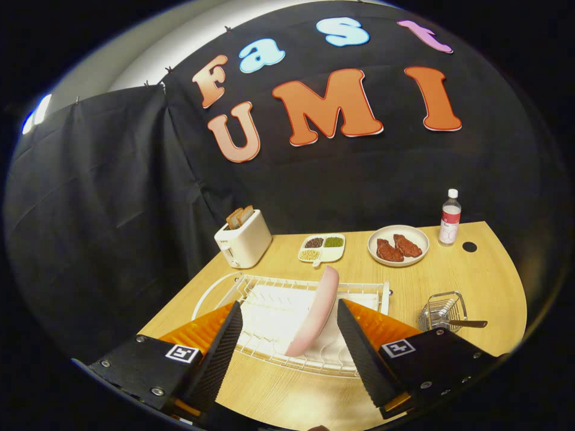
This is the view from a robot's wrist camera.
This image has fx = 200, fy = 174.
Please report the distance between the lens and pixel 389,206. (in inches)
26.2 inches.

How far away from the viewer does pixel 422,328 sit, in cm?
24.7 centimetres.

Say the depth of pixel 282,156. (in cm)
74.5 centimetres.

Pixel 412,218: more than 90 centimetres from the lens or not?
Nope.

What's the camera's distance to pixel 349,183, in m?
0.691 metres.

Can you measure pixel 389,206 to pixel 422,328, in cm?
52.2 centimetres.

